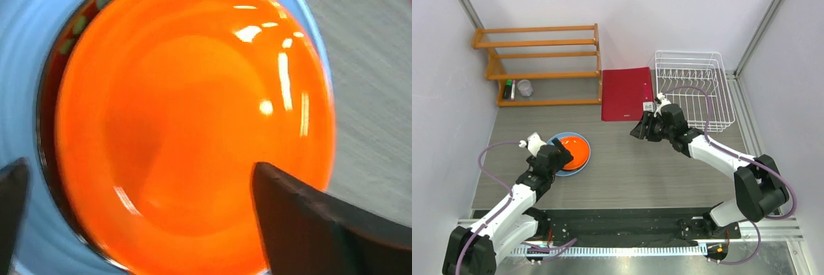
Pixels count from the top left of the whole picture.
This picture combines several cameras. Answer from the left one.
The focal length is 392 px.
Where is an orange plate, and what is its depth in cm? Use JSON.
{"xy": [192, 116], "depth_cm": 19.3}
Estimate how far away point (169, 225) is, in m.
0.184
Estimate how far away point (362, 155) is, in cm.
27.1
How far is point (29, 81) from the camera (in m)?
0.184
